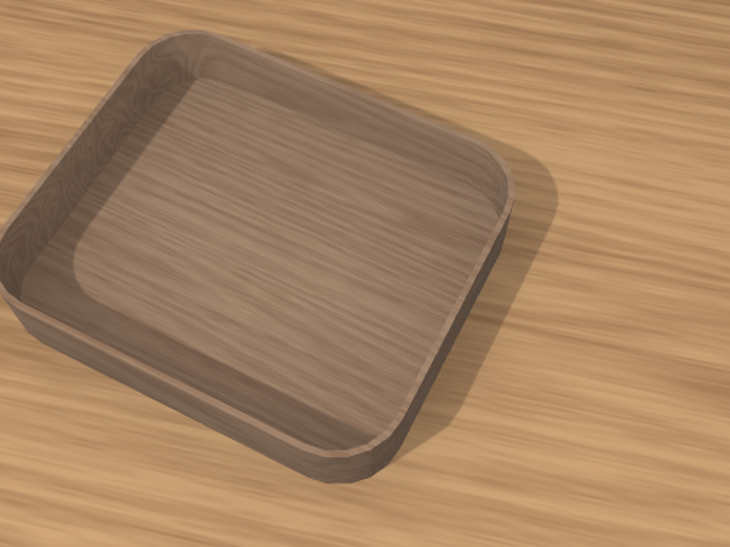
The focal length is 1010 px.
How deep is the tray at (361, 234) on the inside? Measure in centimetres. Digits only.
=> 2.4
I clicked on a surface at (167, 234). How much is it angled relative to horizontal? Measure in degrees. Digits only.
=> 0
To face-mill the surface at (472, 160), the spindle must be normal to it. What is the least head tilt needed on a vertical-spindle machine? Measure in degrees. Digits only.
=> 90
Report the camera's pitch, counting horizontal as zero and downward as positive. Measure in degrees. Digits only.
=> 62
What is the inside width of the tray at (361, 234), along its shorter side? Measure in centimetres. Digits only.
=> 11.1
